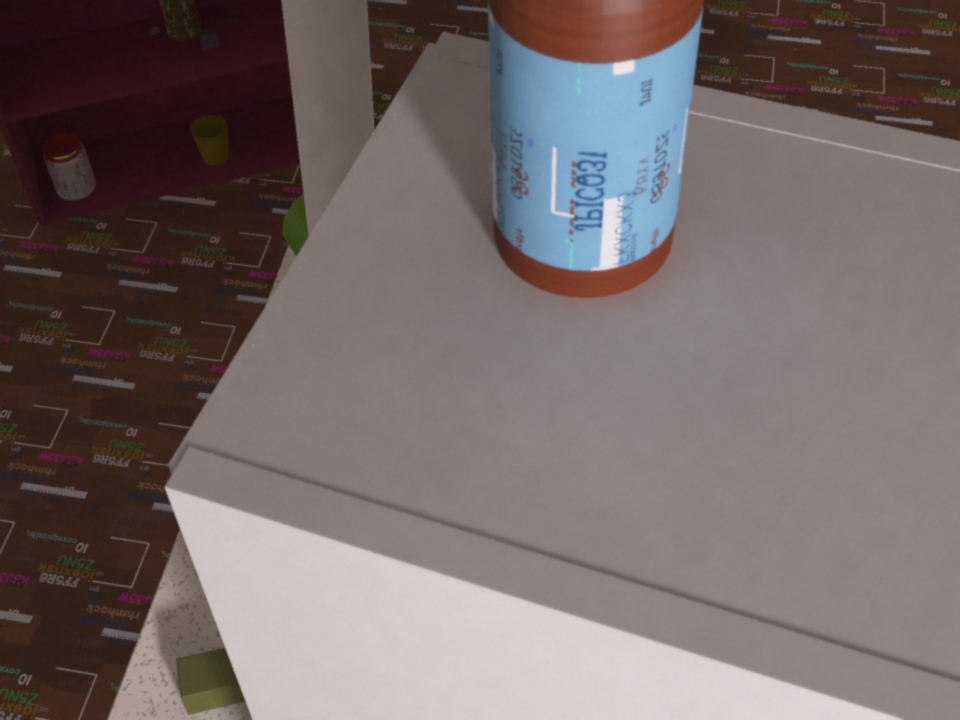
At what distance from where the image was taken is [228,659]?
98.1 cm

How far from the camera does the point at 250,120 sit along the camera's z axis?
9.239 feet

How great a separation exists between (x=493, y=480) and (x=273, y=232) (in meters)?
2.24

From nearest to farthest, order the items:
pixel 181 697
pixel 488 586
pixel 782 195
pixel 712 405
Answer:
pixel 488 586 → pixel 712 405 → pixel 782 195 → pixel 181 697

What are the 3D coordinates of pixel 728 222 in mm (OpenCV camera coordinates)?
(96, -53, 510)

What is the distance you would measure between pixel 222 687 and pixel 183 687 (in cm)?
2.9

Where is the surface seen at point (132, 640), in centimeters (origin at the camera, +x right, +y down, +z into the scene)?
(-54.3, 43.8, 207.2)

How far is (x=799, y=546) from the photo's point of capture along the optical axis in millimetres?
420

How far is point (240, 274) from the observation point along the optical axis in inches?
100.59

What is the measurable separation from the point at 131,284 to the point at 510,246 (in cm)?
217.0

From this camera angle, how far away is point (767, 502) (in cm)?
43.0

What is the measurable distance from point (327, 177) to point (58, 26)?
1.78 m

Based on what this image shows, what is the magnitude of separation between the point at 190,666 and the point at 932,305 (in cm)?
67.1

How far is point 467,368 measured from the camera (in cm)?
46.8

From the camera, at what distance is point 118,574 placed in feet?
7.04

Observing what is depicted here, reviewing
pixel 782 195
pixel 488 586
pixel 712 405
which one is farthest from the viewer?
pixel 782 195

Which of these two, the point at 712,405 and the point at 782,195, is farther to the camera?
the point at 782,195

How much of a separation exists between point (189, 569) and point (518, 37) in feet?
2.45

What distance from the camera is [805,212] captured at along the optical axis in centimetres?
51.2

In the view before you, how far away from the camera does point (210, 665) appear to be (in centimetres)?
97.8

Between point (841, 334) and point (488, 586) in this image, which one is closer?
point (488, 586)

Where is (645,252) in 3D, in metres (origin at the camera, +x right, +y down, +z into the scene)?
(0.060, -0.039, 0.478)

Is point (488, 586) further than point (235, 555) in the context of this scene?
No
